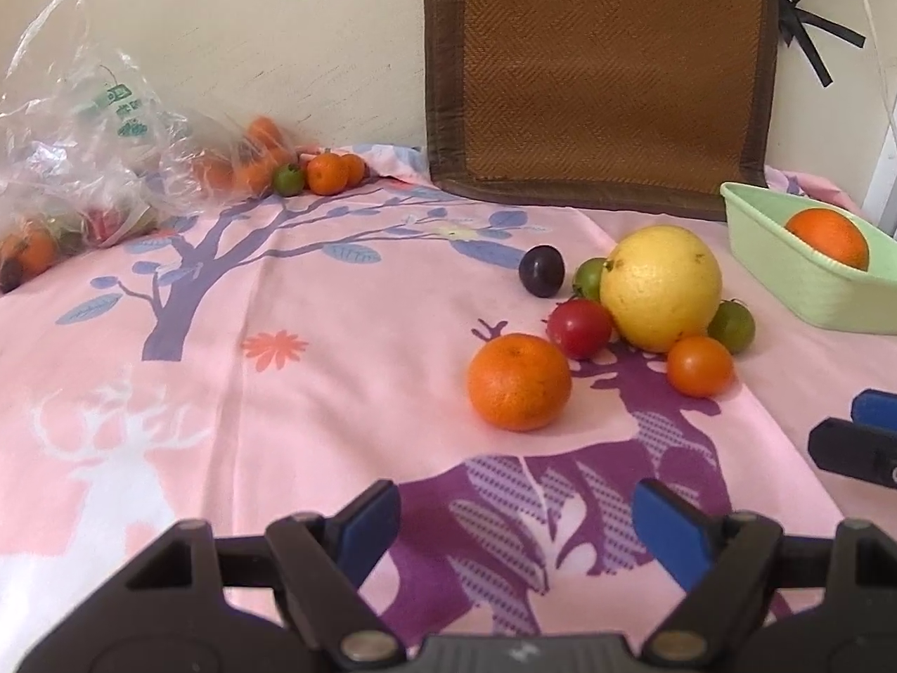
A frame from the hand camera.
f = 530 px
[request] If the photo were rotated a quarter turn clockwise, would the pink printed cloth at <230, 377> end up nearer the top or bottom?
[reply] Top.
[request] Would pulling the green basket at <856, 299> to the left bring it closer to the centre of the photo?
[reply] Yes.
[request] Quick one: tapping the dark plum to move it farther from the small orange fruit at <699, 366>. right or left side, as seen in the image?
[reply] Right.
